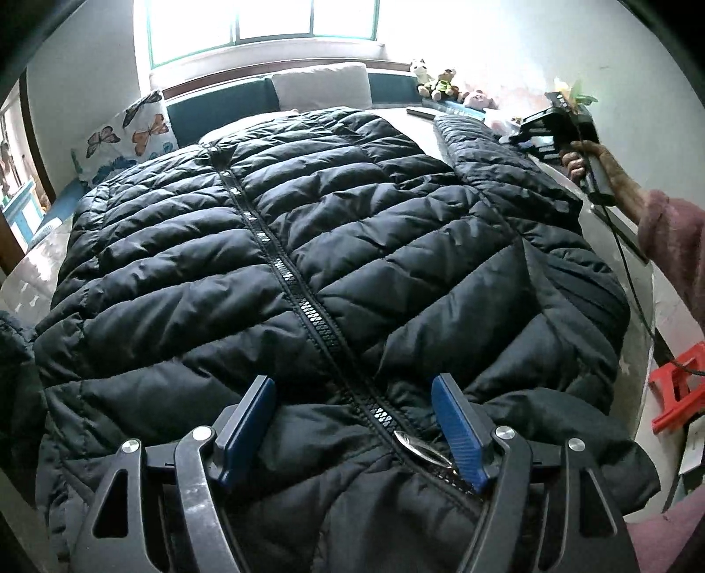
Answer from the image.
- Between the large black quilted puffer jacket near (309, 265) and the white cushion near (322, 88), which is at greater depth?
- the white cushion
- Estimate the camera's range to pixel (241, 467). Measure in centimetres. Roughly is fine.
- about 7 cm
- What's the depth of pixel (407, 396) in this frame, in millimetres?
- about 108 mm
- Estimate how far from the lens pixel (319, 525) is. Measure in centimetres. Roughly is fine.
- about 7 cm
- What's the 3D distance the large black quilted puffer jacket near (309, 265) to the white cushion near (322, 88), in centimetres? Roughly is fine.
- about 162 cm
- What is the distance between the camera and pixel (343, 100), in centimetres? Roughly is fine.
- about 129 cm
